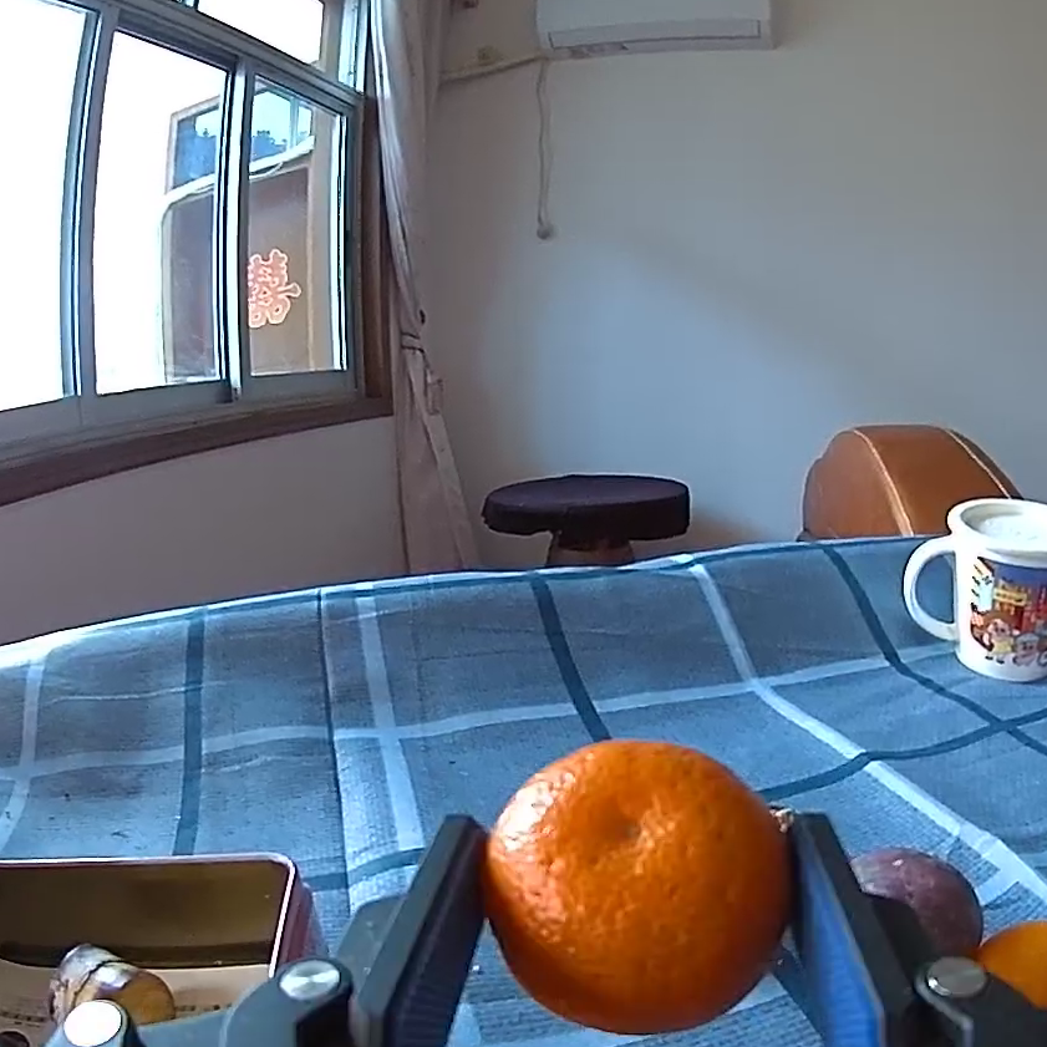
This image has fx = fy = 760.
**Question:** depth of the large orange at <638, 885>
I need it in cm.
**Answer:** 9.8 centimeters

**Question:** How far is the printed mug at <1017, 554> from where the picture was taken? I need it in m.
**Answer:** 0.405 meters

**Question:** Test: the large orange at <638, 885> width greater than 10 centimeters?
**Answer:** Nope

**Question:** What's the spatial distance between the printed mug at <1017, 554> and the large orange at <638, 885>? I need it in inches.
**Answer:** 15.4 inches

